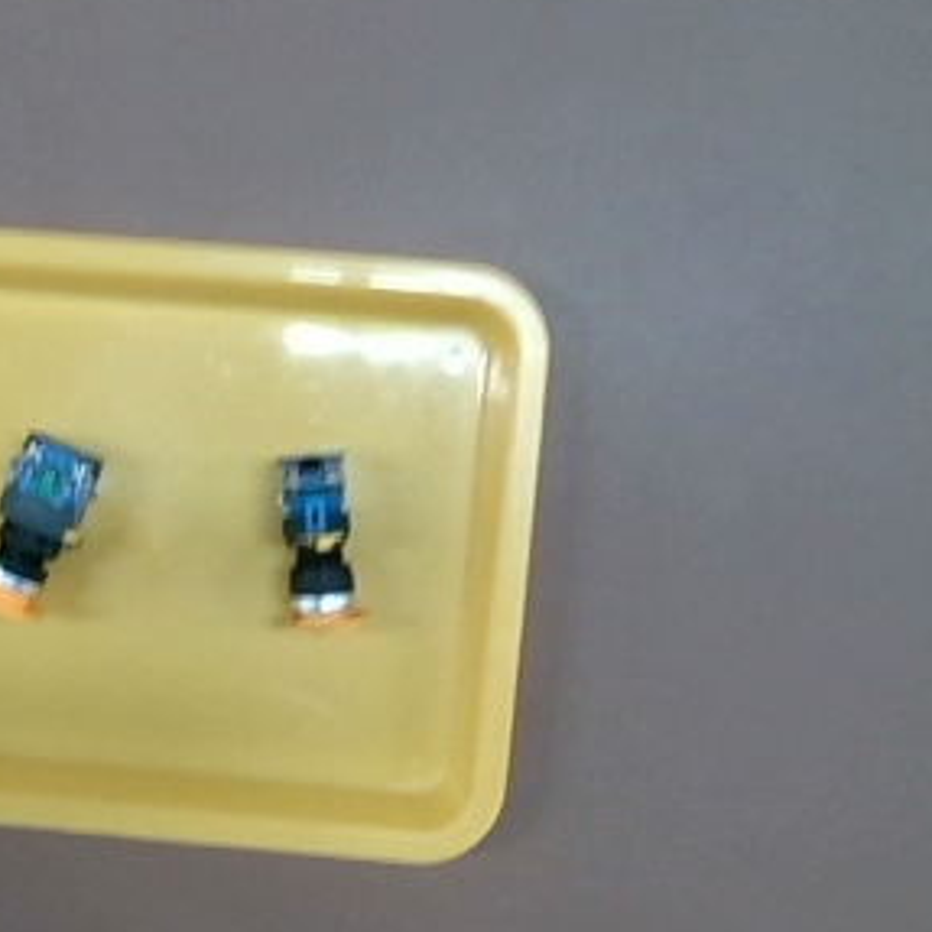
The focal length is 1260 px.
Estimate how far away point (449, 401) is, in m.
0.564
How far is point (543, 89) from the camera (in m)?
0.548
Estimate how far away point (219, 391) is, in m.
0.571
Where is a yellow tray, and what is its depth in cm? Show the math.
Pixel: (163, 703)
Opposite edges: (124, 833), (176, 245)
Apparent size = sqrt((176 - 124)**2 + (833 - 245)**2) = 590 px
Actual size ~ 26.3 cm
Depth = focal length * actual size / apparent size = 1260 * 26.3 / 590 = 56.2 cm
